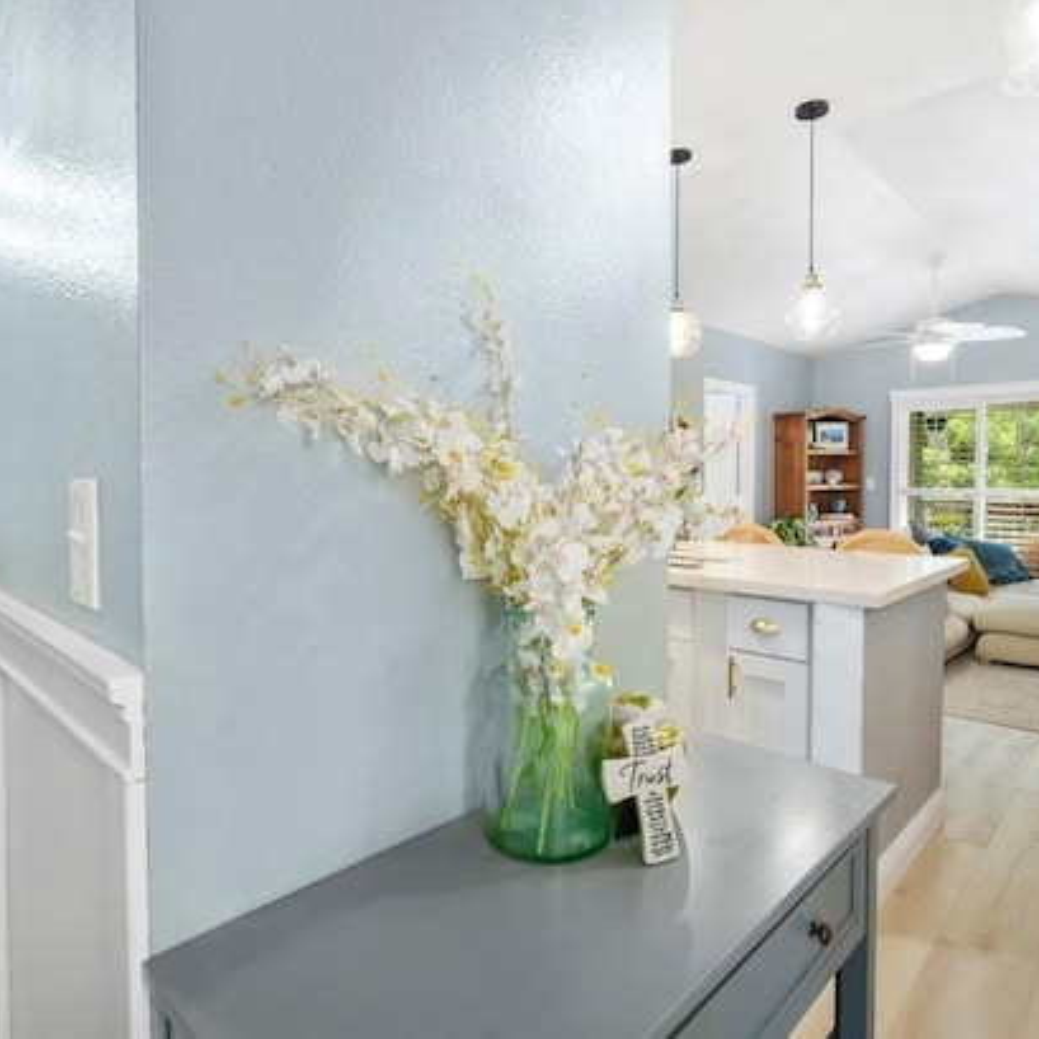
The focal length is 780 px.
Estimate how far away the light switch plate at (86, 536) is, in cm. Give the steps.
Edges: (82, 477), (84, 607)
True size ≈ 13.0 cm
Size in the image = √((84 − 82)² + (607 − 477)²) = 130 px
Distance from the camera = focal length × true size ÷ size in the image = 780 × 13.0 ÷ 130 = 78.0 cm
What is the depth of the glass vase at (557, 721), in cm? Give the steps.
Edges: (523, 610), (523, 860)
True size ≈ 28.3 cm
Size in the image = 860 − 610 = 250 px
Distance from the camera = focal length × true size ÷ size in the image = 780 × 28.3 ÷ 250 = 88.3 cm
